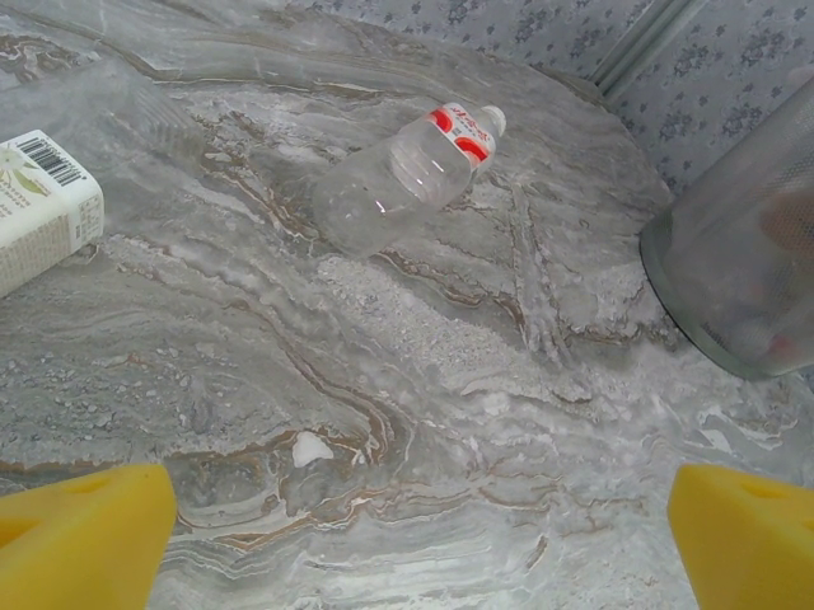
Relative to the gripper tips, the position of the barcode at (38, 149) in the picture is higher.
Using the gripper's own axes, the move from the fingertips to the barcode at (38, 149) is 16.9 centimeters left, 4.0 centimeters up and 15.6 centimeters forward.
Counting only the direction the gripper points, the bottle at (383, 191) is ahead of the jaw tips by 23.2 centimeters.
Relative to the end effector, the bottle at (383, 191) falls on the left.
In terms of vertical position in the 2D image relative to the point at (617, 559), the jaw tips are further up.
